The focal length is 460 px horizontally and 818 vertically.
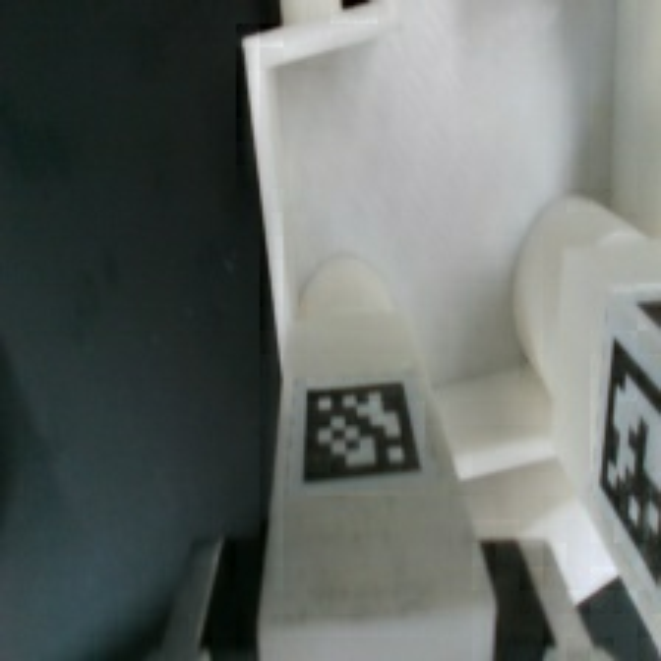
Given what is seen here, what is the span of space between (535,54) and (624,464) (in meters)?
0.07

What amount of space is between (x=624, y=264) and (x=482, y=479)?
0.06 metres

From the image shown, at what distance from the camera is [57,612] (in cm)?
16.3

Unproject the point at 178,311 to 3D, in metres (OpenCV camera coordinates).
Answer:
(-0.048, -0.002, 0.143)

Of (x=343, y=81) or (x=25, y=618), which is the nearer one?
(x=343, y=81)

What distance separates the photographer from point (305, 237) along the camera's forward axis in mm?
137

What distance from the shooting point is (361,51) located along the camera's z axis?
129mm

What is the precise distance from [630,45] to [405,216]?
6.5 centimetres

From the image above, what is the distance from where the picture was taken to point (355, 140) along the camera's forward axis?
13.4cm

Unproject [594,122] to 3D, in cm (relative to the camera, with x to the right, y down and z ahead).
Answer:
(7.4, -3.3, 13.4)

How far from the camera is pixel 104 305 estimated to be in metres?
0.14

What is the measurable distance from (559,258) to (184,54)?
0.11 m

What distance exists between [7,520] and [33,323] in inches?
1.70

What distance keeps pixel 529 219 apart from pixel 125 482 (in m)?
0.14

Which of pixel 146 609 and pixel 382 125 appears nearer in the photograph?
pixel 382 125

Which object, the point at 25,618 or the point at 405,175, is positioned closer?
the point at 405,175

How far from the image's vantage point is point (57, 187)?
0.14 meters

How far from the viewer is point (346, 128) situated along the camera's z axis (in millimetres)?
133

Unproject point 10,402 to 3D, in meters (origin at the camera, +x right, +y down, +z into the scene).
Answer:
(-0.103, 0.014, 0.148)

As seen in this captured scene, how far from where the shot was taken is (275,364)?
14.7 centimetres

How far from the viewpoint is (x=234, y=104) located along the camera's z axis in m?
0.13
